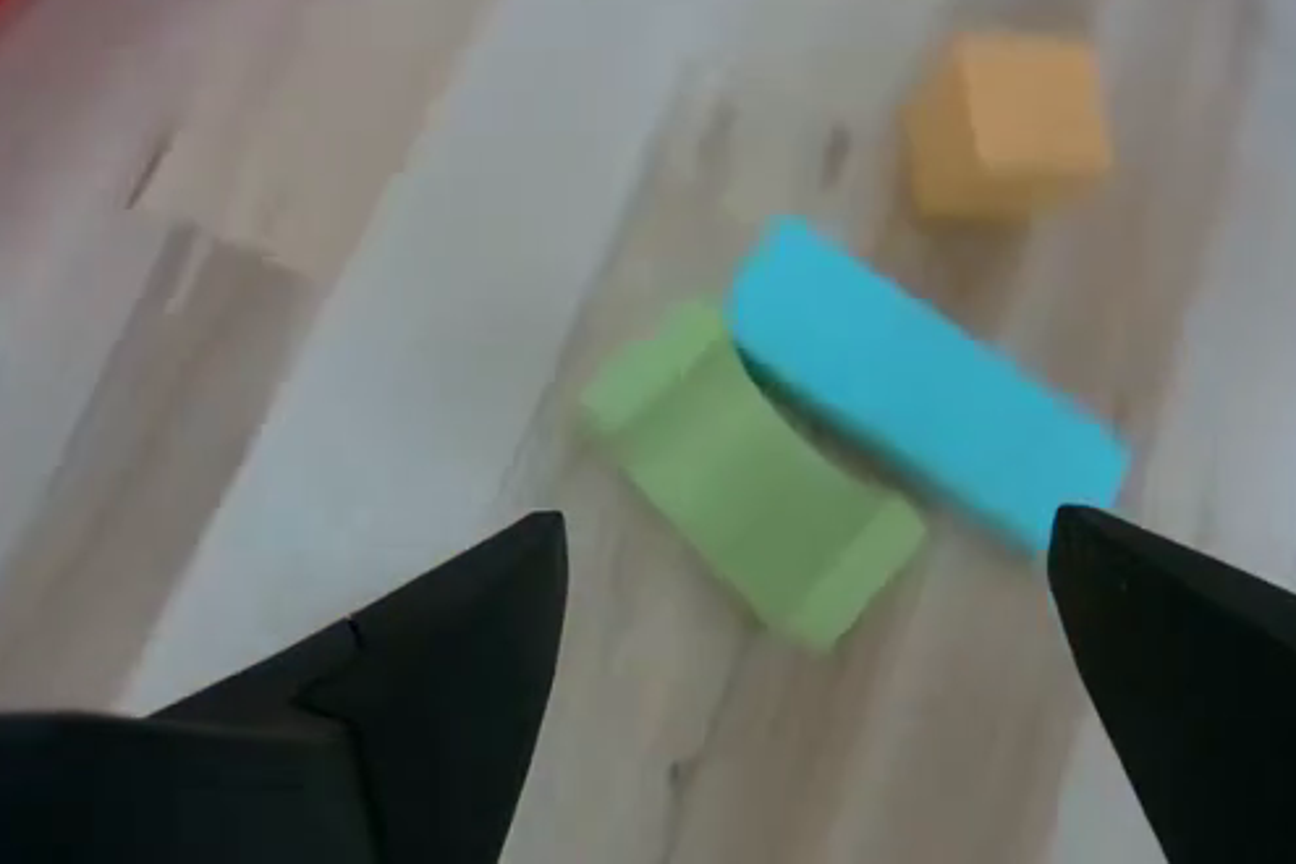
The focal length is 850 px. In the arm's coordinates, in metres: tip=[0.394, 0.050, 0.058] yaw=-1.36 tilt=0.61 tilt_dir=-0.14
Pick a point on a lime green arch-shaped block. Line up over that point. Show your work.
Lime green arch-shaped block: pixel (750, 475)
Going straight down, the gripper lands at: (719, 561)
Gap right in the image ≈ 0.006 m
Gap up in the image ≈ 0.017 m
Image right, in the arm's axes = (cos(yaw), sin(yaw)) = (cos(-1.36), sin(-1.36)) = (0.209, -0.978)
Image up, in the arm's axes = (-sin(yaw), cos(yaw)) = (0.978, 0.209)
Move = gap right × image right + gap up × image up = 0.006 × (0.209, -0.978) + 0.017 × (0.978, 0.209) = (0.018, -0.002) m
Target = tip + move = (0.394, 0.050) + (0.018, -0.002) = (0.412, 0.048) m
Length of the move = √(0.018² + (-0.002)²) = 0.018 m
Lined up to begin with (within 0.02 m)? 0.018 < 0.02, so yes
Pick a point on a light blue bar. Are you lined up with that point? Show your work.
Light blue bar: pixel (933, 407)
Going straight down, the gripper lands at: (719, 561)
Gap right in the image ≈ 0.042 m
Gap up in the image ≈ 0.031 m
Image right, in the arm's axes = (cos(yaw), sin(yaw)) = (cos(-1.36), sin(-1.36)) = (0.209, -0.978)
Image up, in the arm's axes = (-sin(yaw), cos(yaw)) = (0.978, 0.209)
Move = gap right × image right + gap up × image up = 0.042 × (0.209, -0.978) + 0.031 × (0.978, 0.209) = (0.039, -0.035) m
Target = tip + move = (0.394, 0.050) + (0.039, -0.035) = (0.433, 0.015) m
Length of the move = √(0.039² + (-0.035)²) = 0.052 m
Lined up (within 0.02 m)? 0.052 ≥ 0.02, so no
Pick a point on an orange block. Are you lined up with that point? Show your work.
Orange block: pixel (1009, 126)
Going straight down, the gripper lands at: (719, 561)
Gap right in the image ≈ 0.053 m
Gap up in the image ≈ 0.085 m
Image right, in the arm's axes = (cos(yaw), sin(yaw)) = (cos(-1.36), sin(-1.36)) = (0.209, -0.978)
Image up, in the arm's axes = (-sin(yaw), cos(yaw)) = (0.978, 0.209)
Move = gap right × image right + gap up × image up = 0.053 × (0.209, -0.978) + 0.085 × (0.978, 0.209) = (0.094, -0.034) m
Target = tip + move = (0.394, 0.050) + (0.094, -0.034) = (0.488, 0.016) m
Length of the move = √(0.094² + (-0.034)²) = 0.100 m
Lined up (within 0.02 m)? 0.100 ≥ 0.02, so no
